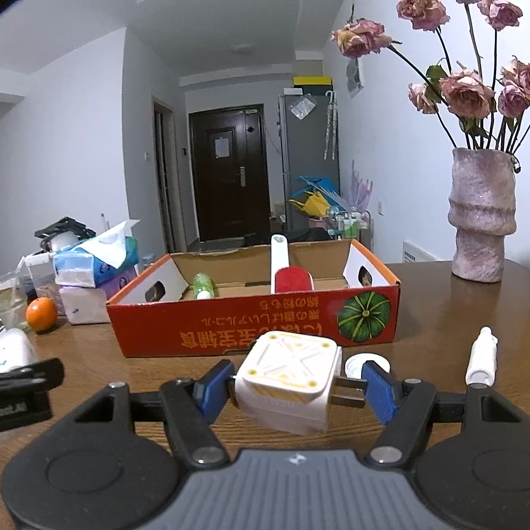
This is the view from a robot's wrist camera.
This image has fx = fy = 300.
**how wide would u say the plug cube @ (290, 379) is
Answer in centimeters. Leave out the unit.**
4

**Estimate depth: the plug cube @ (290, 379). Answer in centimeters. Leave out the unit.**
12

